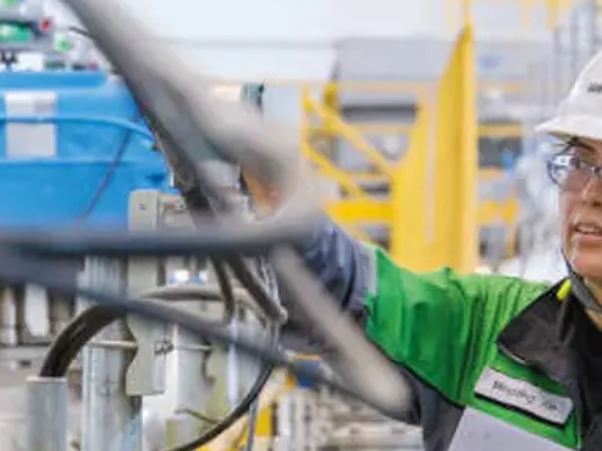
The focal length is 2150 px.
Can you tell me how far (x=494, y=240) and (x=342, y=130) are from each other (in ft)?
7.75

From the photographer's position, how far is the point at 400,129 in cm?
1499

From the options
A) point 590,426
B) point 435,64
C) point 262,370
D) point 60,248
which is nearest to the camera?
point 60,248

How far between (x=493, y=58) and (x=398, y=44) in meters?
0.94

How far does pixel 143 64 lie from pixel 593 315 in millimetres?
1759

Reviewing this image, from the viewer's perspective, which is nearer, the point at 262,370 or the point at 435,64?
the point at 262,370

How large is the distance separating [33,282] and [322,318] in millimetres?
278

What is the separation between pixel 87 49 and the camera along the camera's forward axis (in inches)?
266

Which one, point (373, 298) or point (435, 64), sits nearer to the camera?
point (373, 298)

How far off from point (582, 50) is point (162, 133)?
1004 cm

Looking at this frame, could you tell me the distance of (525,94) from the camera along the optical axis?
15.2 m

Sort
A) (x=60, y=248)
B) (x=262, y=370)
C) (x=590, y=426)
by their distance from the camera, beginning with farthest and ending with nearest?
(x=590, y=426), (x=262, y=370), (x=60, y=248)

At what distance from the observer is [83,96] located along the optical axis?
535cm

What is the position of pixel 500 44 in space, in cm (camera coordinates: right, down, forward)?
(151, -137, 1617)

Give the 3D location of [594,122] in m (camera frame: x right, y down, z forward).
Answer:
(0.39, -0.13, 2.81)

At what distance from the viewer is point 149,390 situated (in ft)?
6.13

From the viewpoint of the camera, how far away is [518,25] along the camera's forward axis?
57.7ft

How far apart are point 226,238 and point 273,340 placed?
0.93m

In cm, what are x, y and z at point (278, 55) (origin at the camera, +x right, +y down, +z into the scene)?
(-18, -138, 1748)

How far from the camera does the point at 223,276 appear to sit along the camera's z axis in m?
1.76

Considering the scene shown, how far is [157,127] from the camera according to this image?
1.48 metres

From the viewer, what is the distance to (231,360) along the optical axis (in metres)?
3.70
